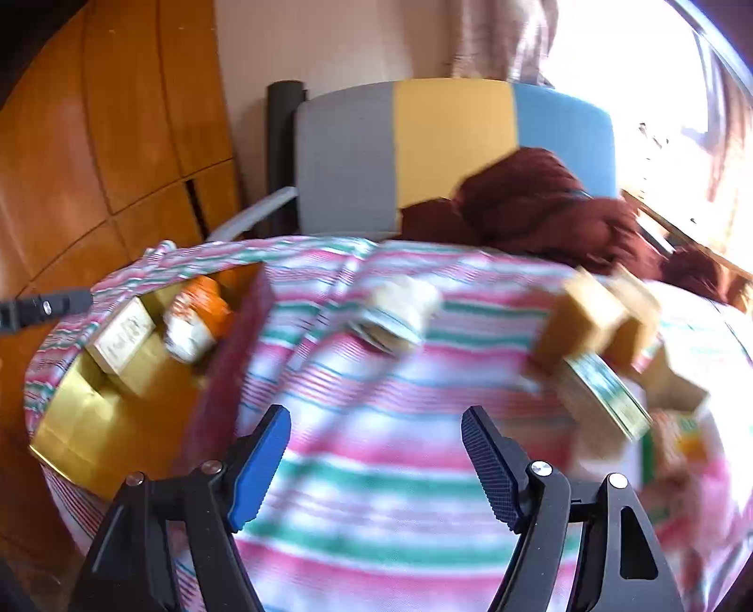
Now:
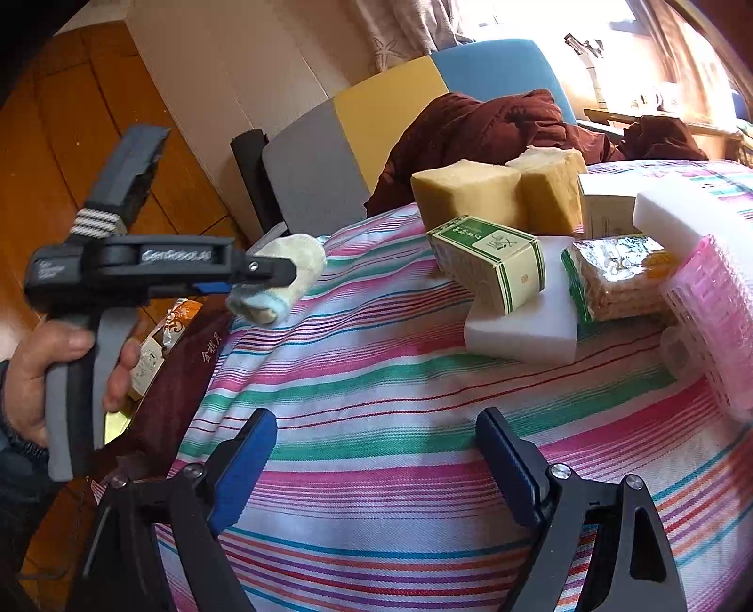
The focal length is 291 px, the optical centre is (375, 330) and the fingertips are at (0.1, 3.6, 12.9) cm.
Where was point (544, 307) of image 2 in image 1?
[625, 455]
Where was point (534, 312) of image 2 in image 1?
[619, 459]
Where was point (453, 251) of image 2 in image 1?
[589, 397]
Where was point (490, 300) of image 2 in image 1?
[598, 445]
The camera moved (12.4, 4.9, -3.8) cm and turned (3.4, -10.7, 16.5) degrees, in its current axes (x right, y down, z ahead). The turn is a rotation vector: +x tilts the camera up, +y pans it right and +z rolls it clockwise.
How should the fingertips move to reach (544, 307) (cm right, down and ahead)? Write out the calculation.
Same point in image 1: (625, 455)
Lens distortion: too large to triangulate
Depth ≈ 12.5 cm
Right of the camera ≈ 8.3 cm
Down from the camera ≈ -1.2 cm
Offset = (right, down, depth) - fingertips = (8.3, -1.2, 12.5) - (0.1, 3.6, 12.9) = (8.2, -4.8, -0.4) cm
Between the fingers? no
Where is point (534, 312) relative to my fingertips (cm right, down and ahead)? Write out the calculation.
Same point in image 1: (619, 459)
Lens distortion: too large to triangulate
Depth ≈ 12.6 cm
Right of the camera ≈ 7.8 cm
Down from the camera ≈ -0.9 cm
Offset = (right, down, depth) - fingertips = (7.8, -0.9, 12.6) - (0.1, 3.6, 12.9) = (7.7, -4.5, -0.3) cm
Between the fingers? no
